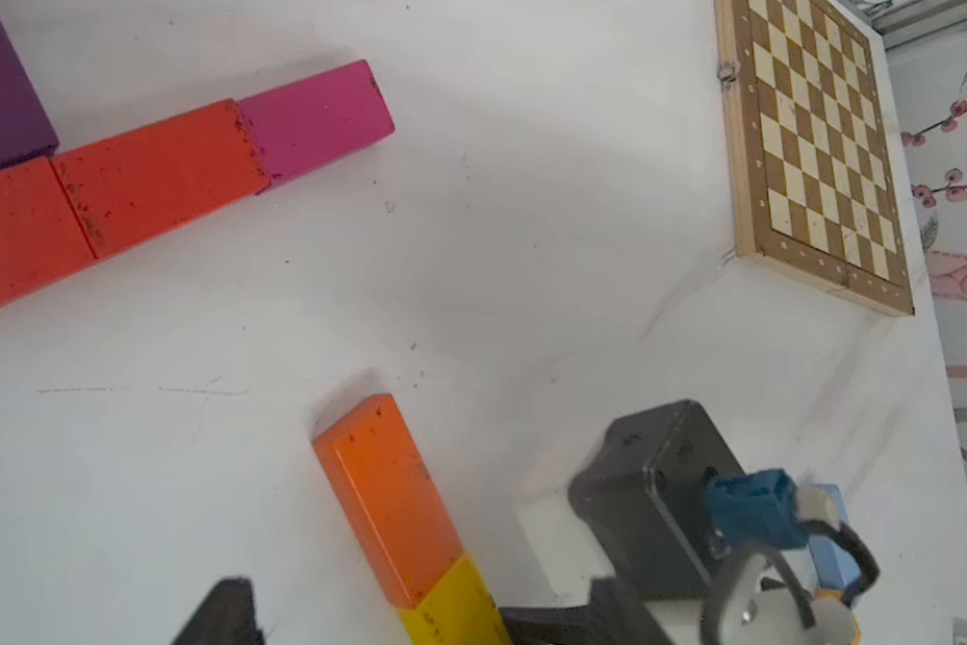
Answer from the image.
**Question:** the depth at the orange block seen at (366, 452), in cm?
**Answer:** 23.1 cm

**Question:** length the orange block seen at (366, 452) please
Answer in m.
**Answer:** 0.062 m

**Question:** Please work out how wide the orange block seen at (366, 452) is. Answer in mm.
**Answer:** 30 mm

